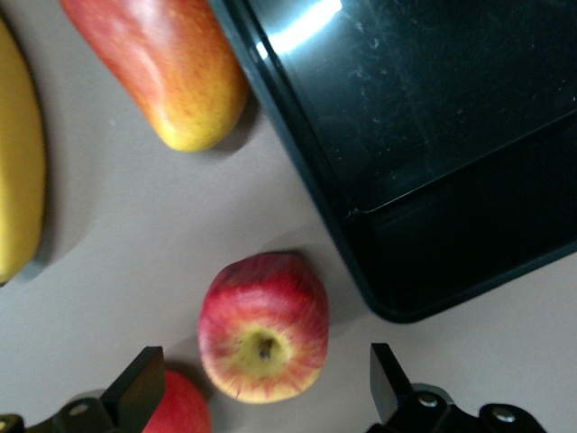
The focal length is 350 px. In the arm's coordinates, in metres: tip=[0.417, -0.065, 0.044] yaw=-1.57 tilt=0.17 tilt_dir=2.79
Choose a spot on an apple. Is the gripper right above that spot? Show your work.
Apple: at (262, 337)
Where the gripper would land: (269, 352)
Error right in the picture ≈ -0.003 m
Error up in the picture ≈ 0.008 m
Picture right, in the arm's axes = (cos(yaw), sin(yaw)) = (cos(-1.57), sin(-1.57)) = (0.001, -1.000)
Picture up, in the arm's axes = (-sin(yaw), cos(yaw)) = (1.000, 0.001)
Move = error right * picture right + error up * picture up = -0.003 * (0.001, -1.000) + 0.008 * (1.000, 0.001) = (0.008, 0.003) m
New position = tip + move = (0.417, -0.065) + (0.008, 0.003) = (0.425, -0.062) m
Length of the move = sqrt(0.008^2 + 0.003^2) = 0.009 m
Lined up (within 0.02 m)? 0.009 < 0.02, so yes
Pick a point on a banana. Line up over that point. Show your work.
Banana: at (19, 152)
Where the gripper would land: (269, 352)
Error right in the picture ≈ -0.134 m
Error up in the picture ≈ 0.093 m
Picture right, in the arm's axes = (cos(yaw), sin(yaw)) = (cos(-1.57), sin(-1.57)) = (0.001, -1.000)
Picture up, in the arm's axes = (-sin(yaw), cos(yaw)) = (1.000, 0.001)
Move = error right * picture right + error up * picture up = -0.134 * (0.001, -1.000) + 0.093 * (1.000, 0.001) = (0.093, 0.134) m
New position = tip + move = (0.417, -0.065) + (0.093, 0.134) = (0.510, 0.069) m
Length of the move = sqrt(0.093^2 + 0.134^2) = 0.163 m
Lined up to begin with (within 0.02 m)? 0.163 >= 0.02, so no
